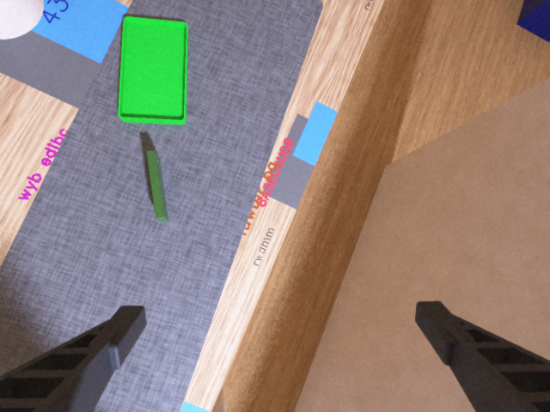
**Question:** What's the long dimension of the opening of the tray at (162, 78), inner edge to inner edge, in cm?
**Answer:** 12.5

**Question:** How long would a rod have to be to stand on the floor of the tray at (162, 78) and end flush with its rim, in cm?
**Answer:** 0.8

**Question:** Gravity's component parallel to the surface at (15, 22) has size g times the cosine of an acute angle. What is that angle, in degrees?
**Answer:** 0

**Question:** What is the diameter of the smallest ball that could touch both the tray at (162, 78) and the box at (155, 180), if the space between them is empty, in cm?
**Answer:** 4.3

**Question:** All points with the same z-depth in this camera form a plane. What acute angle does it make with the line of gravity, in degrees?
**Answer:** 77

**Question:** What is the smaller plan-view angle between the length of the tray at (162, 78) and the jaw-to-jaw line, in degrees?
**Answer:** 90

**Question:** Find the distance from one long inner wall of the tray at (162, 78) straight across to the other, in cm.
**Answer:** 7.1

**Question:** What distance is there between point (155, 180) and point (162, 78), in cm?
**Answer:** 13.7

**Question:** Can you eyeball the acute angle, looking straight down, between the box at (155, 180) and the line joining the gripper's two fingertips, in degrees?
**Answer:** 80

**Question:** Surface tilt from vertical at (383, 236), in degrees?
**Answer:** 0

